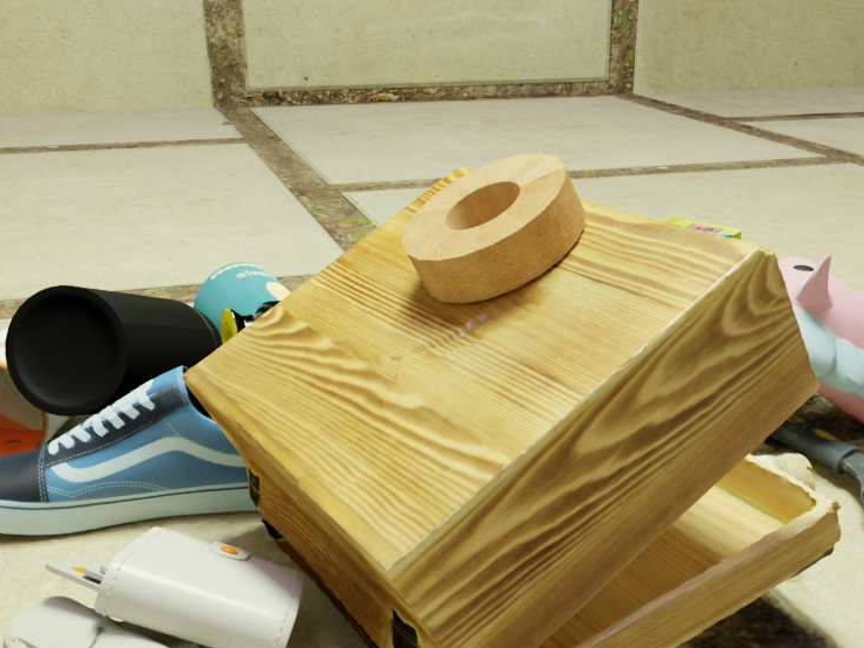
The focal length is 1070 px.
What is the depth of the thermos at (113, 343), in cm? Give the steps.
Opposite edges: (18, 391), (193, 307)
Real span across the view ≈ 14.4 cm
Apparent span = sqrt((193 - 18)^2 + (391 - 307)^2) = 194 px
Distance from the camera = focal length * real span / apparent span = 1070 * 14.4 / 194 = 79.4 cm
